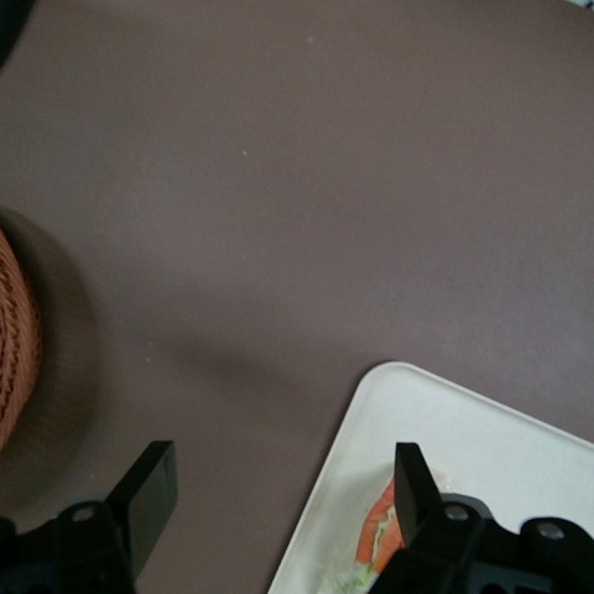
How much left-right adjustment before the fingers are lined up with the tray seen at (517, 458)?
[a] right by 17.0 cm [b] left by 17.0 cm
a
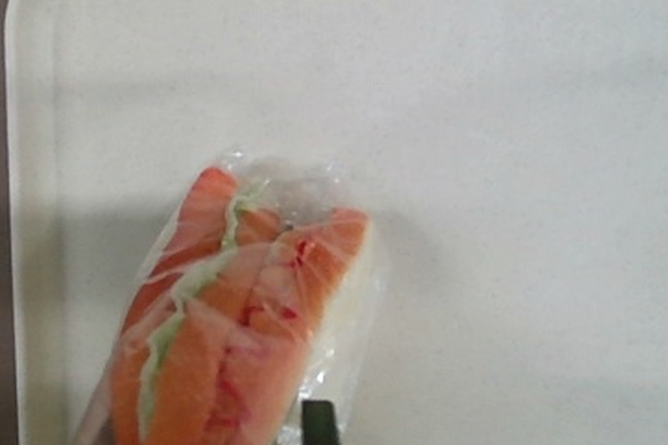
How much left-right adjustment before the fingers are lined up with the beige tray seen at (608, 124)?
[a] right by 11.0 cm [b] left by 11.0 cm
a
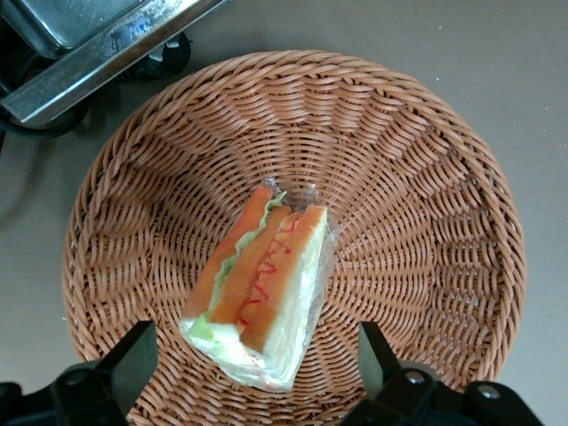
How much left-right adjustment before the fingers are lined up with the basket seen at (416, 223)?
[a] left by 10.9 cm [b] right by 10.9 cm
b
